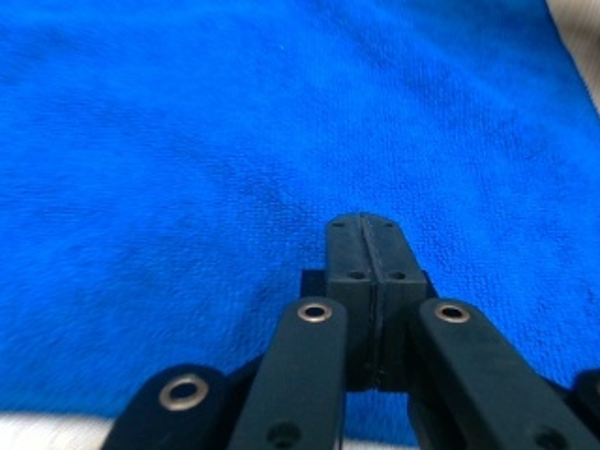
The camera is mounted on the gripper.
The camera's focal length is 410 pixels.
Pick the farther one: the spot at (57, 426) or the blue cloth at pixel (203, 169). Answer in a sentence.
In this photo, of the spot at (57, 426) and the blue cloth at pixel (203, 169), the more distant one is the blue cloth at pixel (203, 169).
In three-dimensional space, how far apart are the blue cloth at pixel (203, 169) and the spot at (38, 60)? Round it. Answer in a sentence.
From the blue cloth at pixel (203, 169) to the spot at (38, 60) it is 3 in.
Distance between the spot at (57, 426) and the spot at (81, 42) please
Round it. Answer in a sentence.
In the real scene, the spot at (57, 426) and the spot at (81, 42) are separated by 6 in, point to point.
Could you check if the spot at (81, 42) is closer to the camera than 10 in? Return a boolean.
true
Where along the depth axis is the spot at (38, 60), counting from the camera? Round it. Answer in a sentence.
The spot at (38, 60) lies at roughly 6 in from the camera.
Can you tell if the spot at (572, 419) is more than 1 in away from the camera? Return a boolean.
true
